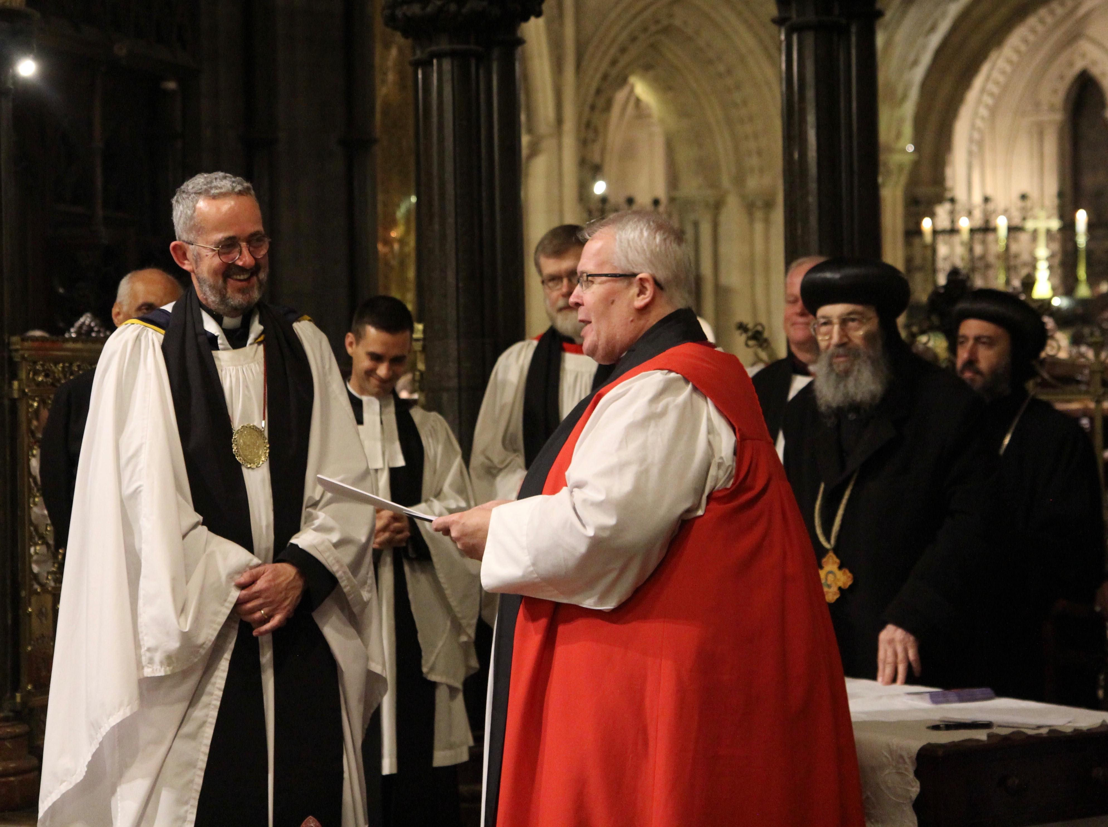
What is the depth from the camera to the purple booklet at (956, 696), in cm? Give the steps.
Edges: (909, 695), (992, 690)
Actual span across the line of sight ≈ 18.9 cm
Apparent span = √((992 − 909)² + (695 − 690)²) = 83 px
Focal length ≈ 1370 px
Distance = focal length × actual span ÷ apparent span = 1370 × 18.9 ÷ 83 = 312.0 cm
